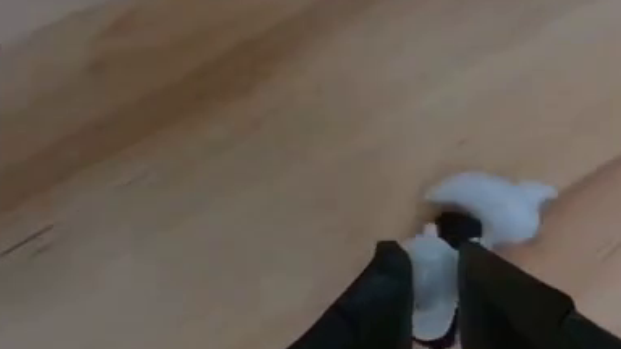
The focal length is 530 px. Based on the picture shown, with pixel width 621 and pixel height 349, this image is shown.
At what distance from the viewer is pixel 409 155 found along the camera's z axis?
0.13 meters

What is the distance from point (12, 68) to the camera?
105 mm

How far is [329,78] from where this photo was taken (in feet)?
0.39

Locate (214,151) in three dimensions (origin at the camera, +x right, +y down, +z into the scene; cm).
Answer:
(-2.0, -0.5, 11.8)

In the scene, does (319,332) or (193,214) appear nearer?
(319,332)

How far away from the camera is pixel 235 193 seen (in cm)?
12.2

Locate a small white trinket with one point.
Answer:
(435, 269)

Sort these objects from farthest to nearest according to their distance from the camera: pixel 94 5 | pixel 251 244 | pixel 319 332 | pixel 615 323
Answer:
pixel 615 323 → pixel 251 244 → pixel 94 5 → pixel 319 332

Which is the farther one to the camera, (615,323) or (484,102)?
(615,323)

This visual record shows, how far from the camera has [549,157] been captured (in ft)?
0.47

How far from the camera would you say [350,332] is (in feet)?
0.21

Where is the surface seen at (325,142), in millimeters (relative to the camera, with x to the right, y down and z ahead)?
(4, -7, 124)

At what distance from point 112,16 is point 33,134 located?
27 mm

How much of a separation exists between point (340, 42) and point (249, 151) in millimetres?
32

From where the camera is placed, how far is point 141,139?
0.11 metres

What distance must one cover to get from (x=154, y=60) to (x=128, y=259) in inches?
1.69

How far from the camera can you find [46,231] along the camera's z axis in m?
0.11

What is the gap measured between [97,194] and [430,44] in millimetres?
81
